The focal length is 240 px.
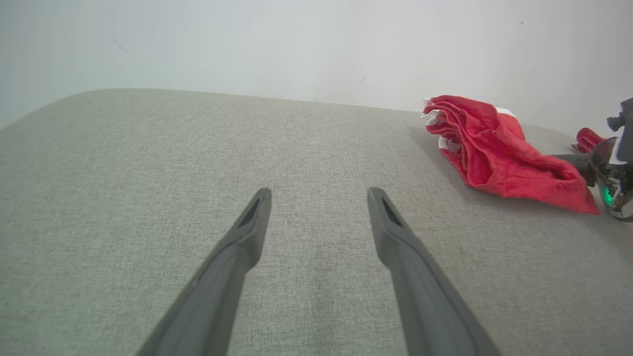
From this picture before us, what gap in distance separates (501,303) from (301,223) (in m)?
0.158

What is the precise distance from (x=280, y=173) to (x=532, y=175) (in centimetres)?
23.8

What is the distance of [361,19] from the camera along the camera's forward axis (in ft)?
1.714

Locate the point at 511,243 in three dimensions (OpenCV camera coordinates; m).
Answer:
(0.174, 0.049, 0.205)

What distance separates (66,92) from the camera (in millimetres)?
550

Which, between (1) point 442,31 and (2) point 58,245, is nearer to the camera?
(2) point 58,245

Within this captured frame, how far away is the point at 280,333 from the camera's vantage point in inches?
5.37

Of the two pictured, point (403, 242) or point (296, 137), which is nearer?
point (403, 242)

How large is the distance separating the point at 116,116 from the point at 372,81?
1.773ft

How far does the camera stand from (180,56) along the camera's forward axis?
1.754 ft

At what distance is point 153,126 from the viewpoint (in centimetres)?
27.0

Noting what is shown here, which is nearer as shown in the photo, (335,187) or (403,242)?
(403,242)

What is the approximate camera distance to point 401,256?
0.242ft

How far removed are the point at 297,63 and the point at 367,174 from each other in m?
0.444

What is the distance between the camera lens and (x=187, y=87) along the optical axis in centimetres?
57.5

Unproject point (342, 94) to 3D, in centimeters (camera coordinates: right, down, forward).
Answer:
(7.2, -24.6, 62.1)

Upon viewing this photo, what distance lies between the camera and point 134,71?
54.3cm

